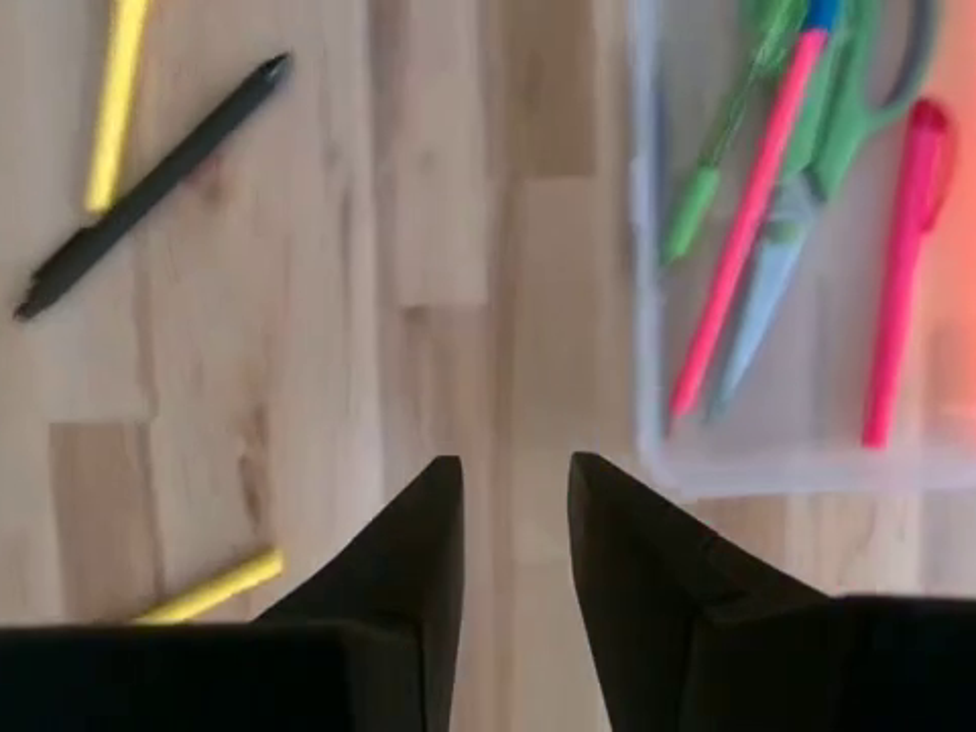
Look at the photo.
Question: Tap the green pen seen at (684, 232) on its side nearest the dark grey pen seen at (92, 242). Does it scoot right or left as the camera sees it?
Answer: right

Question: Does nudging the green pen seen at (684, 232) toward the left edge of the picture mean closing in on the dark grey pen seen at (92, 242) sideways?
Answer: yes

